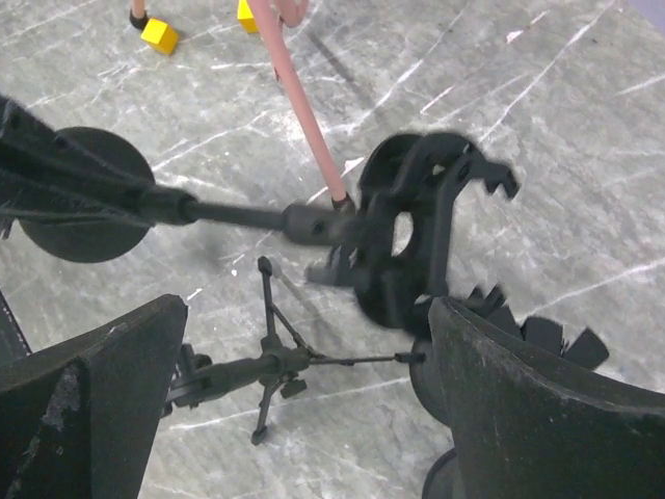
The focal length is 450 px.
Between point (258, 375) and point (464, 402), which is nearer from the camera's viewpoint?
point (464, 402)

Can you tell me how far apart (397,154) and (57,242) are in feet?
0.882

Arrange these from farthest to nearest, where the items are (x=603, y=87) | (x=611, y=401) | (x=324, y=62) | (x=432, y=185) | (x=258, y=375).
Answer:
(x=324, y=62)
(x=603, y=87)
(x=258, y=375)
(x=432, y=185)
(x=611, y=401)

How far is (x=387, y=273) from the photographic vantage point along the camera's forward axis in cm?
21.0

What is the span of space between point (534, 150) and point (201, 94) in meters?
0.351

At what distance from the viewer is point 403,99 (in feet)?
1.469

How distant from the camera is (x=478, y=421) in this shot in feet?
0.337

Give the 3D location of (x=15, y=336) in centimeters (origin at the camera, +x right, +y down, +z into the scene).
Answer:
(-37.2, 10.2, 51.5)

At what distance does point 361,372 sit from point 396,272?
0.243 metres

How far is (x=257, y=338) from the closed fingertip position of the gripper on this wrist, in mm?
321

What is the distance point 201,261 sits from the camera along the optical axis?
18.75 inches

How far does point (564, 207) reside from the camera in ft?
1.336

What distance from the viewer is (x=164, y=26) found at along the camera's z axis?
1.594 ft

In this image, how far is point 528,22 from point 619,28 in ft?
0.258

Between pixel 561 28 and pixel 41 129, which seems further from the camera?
pixel 561 28

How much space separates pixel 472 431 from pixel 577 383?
37mm

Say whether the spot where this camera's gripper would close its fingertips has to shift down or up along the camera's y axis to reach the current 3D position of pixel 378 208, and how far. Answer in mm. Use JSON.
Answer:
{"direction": "up", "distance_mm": 37}

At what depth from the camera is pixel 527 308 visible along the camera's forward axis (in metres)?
0.405

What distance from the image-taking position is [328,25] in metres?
0.472

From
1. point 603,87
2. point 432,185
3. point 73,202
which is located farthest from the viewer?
point 603,87

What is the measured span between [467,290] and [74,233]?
33.3 centimetres

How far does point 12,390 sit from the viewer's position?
0.225ft

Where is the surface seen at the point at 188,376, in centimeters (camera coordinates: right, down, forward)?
(-8.0, 7.1, 24.9)

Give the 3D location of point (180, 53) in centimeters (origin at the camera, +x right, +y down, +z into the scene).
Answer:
(-17.4, -22.4, 50.8)

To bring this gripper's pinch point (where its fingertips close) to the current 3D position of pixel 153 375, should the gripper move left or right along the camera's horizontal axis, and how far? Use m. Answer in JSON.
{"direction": "left", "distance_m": 0.040}

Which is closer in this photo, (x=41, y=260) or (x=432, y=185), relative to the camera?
(x=432, y=185)

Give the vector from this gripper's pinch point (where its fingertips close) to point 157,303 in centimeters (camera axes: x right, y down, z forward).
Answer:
(-4.2, -0.2, -1.8)
